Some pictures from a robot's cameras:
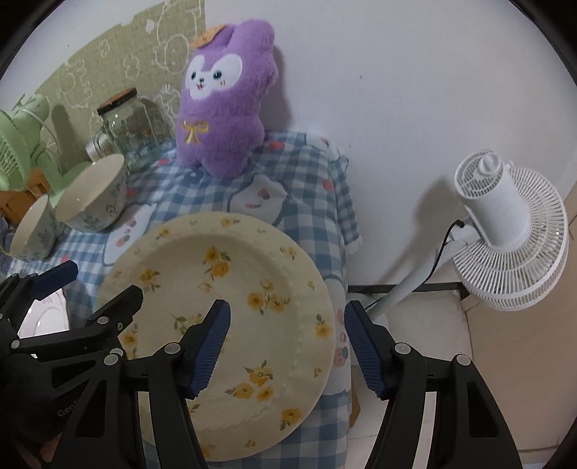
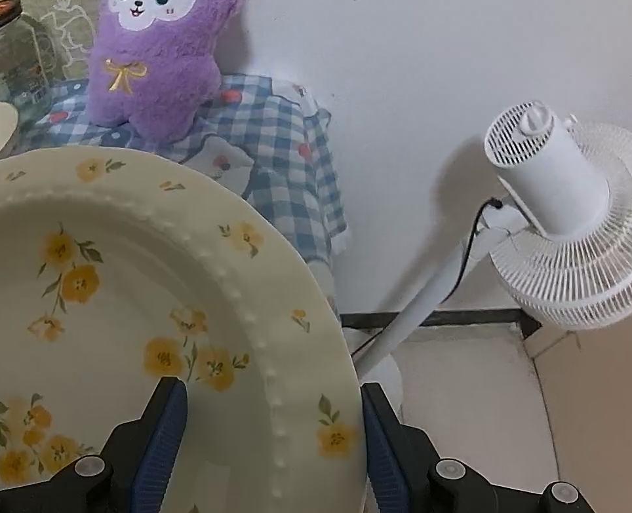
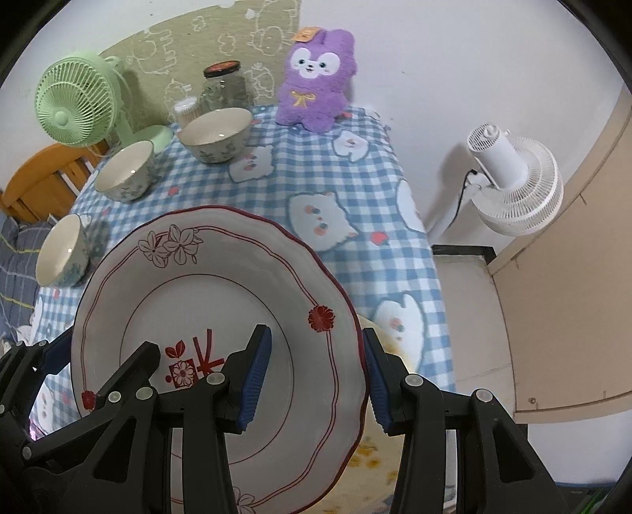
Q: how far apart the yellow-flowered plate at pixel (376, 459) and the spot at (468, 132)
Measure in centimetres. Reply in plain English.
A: I get 74.3cm.
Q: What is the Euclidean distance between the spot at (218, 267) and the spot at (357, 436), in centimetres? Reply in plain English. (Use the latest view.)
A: My estimate is 11.2cm.
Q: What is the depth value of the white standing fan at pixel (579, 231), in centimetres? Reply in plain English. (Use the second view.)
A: I'd say 40.3cm.
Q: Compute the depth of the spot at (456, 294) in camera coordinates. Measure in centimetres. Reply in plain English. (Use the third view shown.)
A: Approximately 104.2cm.
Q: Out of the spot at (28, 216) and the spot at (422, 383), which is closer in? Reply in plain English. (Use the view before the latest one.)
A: The spot at (28, 216) is nearer the lens.
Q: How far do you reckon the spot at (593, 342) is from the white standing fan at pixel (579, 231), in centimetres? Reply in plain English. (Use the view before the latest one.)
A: They're about 70.2cm apart.
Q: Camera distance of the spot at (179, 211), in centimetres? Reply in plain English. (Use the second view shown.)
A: The camera is 12.4cm from the spot at (179, 211).
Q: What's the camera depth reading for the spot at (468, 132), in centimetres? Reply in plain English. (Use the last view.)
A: Close to 49.2cm.
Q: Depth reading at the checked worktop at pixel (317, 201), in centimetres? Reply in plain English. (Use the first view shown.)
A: It's roughly 24.1cm from the lens.
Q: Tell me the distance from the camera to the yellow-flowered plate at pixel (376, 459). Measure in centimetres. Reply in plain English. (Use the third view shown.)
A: Maybe 16.3cm.
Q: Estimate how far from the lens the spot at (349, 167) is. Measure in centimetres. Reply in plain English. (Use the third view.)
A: About 36.2cm from the camera.
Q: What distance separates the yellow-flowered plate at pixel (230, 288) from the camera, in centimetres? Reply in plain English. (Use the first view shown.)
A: About 18.1cm.
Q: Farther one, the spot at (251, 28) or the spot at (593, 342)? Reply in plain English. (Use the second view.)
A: The spot at (593, 342) is the farther one.
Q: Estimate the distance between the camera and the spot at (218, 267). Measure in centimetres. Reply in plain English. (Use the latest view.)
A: Its depth is about 13.2cm.
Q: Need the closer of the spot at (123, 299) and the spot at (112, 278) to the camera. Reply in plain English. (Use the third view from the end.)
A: The nearer one is the spot at (123, 299).
